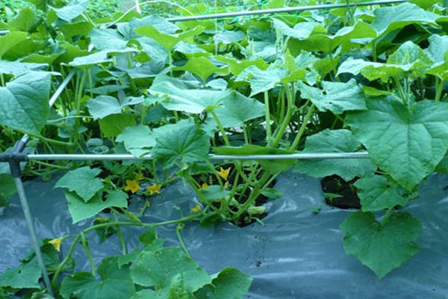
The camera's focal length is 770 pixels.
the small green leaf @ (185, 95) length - 0.18 meters.
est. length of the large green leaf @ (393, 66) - 0.23 meters.
